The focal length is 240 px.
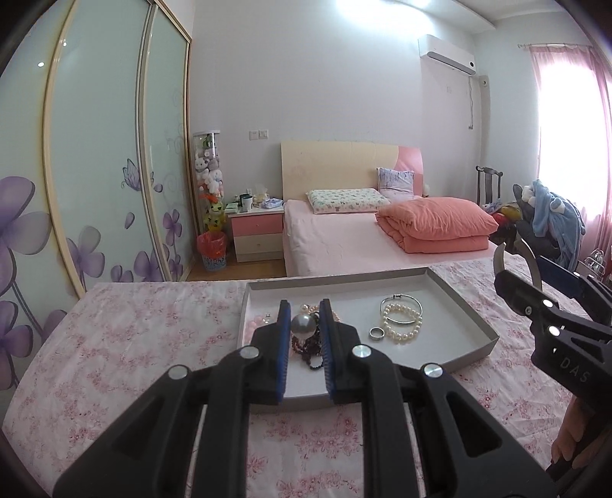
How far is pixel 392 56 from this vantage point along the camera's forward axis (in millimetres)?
1755

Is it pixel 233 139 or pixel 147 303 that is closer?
pixel 147 303

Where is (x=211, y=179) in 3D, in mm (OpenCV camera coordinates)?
(-820, -617, 1890)

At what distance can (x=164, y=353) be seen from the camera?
10.18 inches

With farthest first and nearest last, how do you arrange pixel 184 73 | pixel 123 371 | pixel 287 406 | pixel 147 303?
1. pixel 184 73
2. pixel 147 303
3. pixel 123 371
4. pixel 287 406

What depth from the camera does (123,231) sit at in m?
0.991

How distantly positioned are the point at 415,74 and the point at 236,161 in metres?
2.200

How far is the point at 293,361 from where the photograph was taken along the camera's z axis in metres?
0.263

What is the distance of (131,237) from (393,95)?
2.626 metres

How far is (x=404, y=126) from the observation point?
2.109m

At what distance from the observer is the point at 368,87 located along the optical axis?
1.899m

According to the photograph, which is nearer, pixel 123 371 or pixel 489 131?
pixel 123 371

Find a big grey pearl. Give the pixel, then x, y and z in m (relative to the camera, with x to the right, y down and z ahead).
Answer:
(303, 325), at (-0.001, 0.040, 0.122)

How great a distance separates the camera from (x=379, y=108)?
200.5 cm

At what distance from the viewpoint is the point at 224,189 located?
213.5 cm

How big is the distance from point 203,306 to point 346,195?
1.772 meters

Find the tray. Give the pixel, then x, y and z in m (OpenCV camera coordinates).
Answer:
[451, 330], at (0.221, 0.120, 0.289)

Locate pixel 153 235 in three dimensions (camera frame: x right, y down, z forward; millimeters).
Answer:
(-1008, -95, 1330)

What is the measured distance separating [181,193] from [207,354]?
191.0cm
